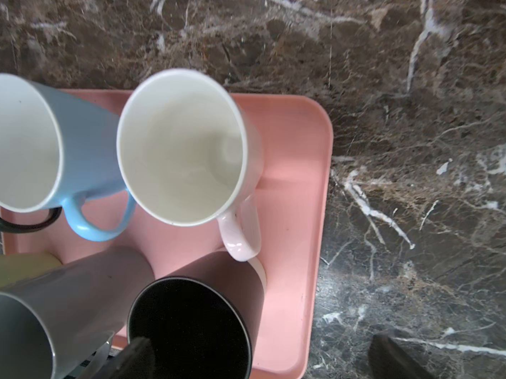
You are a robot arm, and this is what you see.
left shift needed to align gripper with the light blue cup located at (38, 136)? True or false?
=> True
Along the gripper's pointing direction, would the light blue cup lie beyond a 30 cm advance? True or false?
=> False
